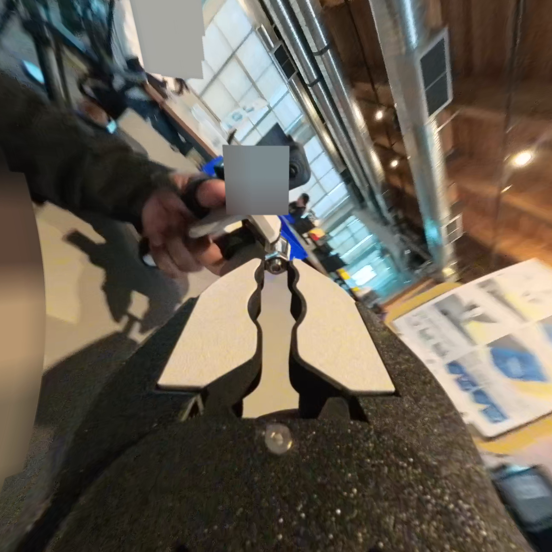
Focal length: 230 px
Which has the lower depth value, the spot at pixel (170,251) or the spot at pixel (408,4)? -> The spot at pixel (170,251)
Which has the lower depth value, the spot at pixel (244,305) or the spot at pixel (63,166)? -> The spot at pixel (244,305)
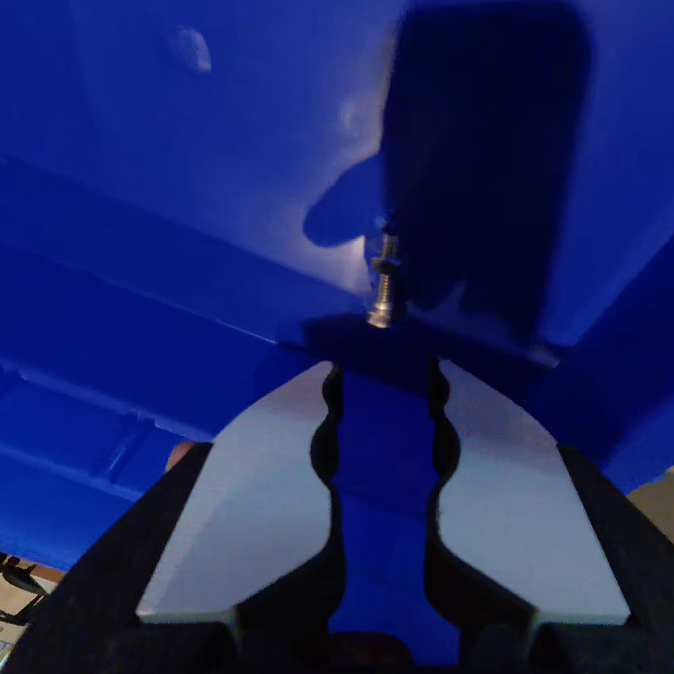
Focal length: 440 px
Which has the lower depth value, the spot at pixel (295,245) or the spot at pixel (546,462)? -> The spot at pixel (546,462)
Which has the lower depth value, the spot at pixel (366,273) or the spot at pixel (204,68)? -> The spot at pixel (204,68)
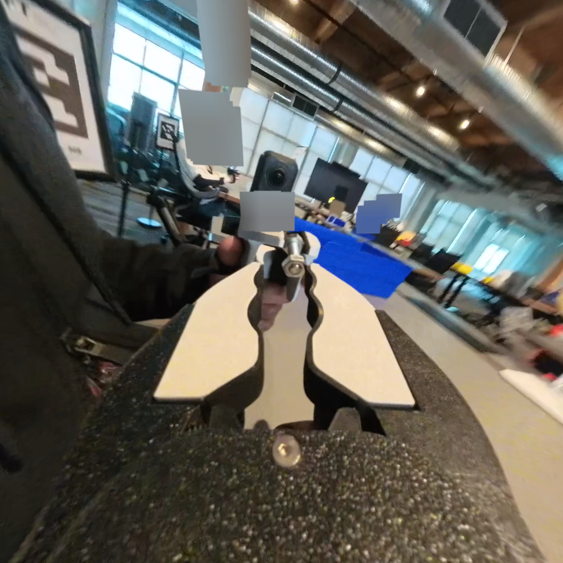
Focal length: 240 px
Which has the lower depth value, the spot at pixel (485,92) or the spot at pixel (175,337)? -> The spot at pixel (175,337)
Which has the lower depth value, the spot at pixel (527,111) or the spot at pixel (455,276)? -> The spot at pixel (527,111)
